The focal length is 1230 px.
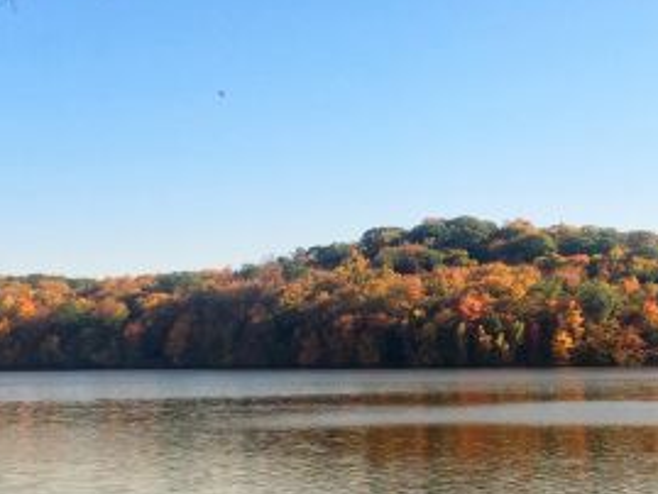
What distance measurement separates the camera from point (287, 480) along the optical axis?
120ft

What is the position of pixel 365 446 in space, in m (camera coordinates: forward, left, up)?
(47.29, -1.43, -7.67)

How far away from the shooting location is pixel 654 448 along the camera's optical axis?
4452cm

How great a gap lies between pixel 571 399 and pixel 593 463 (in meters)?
37.4

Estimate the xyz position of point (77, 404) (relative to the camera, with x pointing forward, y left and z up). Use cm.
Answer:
(7967, 1614, -1013)

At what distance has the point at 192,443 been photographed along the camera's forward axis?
162 feet

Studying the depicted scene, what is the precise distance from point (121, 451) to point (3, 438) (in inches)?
336

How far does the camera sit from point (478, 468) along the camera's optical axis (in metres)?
39.3

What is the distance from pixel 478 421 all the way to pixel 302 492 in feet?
88.5

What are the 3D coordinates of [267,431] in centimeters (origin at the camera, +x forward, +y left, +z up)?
(5488, 270, -822)

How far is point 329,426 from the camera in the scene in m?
57.6

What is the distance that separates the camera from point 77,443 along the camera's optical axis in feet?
162

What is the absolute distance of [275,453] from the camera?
146 ft

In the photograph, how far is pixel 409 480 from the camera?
119ft

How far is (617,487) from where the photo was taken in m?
33.9

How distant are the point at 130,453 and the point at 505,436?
15.4m
